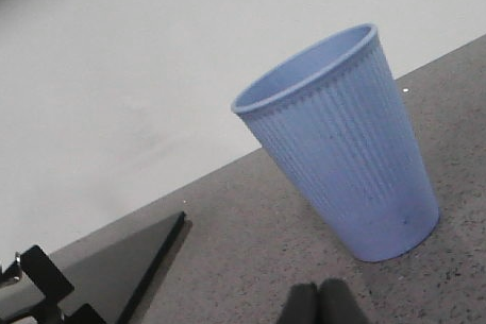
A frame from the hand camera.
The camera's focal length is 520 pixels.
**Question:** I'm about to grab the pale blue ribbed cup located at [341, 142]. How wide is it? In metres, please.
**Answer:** 0.065 m or so.

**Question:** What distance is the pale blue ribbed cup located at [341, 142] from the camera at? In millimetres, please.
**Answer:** The camera is 235 mm from the pale blue ribbed cup located at [341, 142].

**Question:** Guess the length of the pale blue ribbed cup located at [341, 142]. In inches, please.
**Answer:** Roughly 4.8 in at its longest.

